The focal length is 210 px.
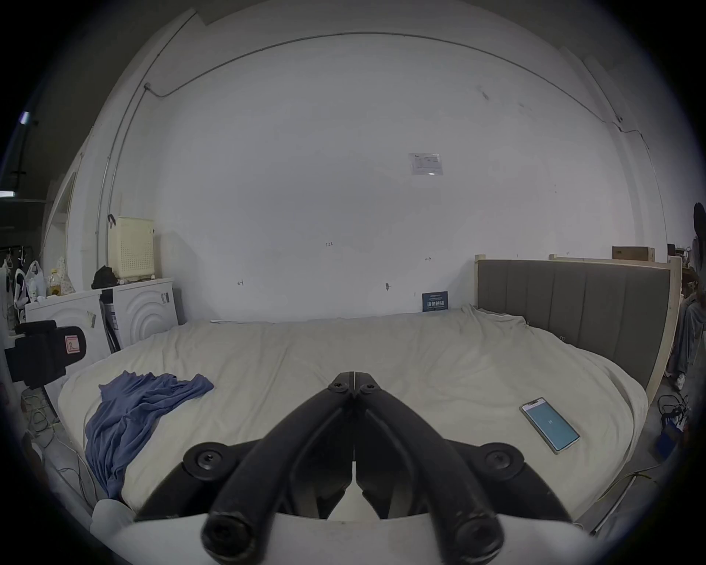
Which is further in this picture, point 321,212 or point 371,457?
point 321,212

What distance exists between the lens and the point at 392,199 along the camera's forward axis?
1.229m

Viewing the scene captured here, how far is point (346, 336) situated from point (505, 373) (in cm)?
64.7

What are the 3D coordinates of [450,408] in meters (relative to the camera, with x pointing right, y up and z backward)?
(0.224, -0.286, -0.389)

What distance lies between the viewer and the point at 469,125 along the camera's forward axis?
1141 millimetres

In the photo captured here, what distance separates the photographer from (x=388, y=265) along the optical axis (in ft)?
4.162

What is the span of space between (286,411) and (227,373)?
296mm

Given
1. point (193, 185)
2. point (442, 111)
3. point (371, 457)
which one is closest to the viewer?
point (371, 457)

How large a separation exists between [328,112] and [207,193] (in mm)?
1081

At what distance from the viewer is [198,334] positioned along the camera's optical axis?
36.99 inches

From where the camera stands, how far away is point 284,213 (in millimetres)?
1257

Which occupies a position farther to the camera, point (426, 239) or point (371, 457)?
point (426, 239)

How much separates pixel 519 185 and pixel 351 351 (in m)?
1.702

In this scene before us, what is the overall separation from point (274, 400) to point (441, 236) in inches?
49.17

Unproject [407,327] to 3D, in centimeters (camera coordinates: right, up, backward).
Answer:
(26.3, -21.7, -98.1)

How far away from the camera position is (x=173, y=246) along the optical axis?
130.4cm

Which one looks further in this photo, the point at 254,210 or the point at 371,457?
the point at 254,210

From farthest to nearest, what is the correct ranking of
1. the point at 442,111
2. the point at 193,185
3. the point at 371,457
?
the point at 193,185 → the point at 442,111 → the point at 371,457

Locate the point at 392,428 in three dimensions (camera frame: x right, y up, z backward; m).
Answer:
(0.014, -0.051, -0.061)

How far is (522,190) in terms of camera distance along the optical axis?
1174 mm

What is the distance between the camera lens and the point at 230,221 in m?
1.272

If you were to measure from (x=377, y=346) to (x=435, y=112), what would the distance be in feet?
5.403

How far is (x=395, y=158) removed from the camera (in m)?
1.199
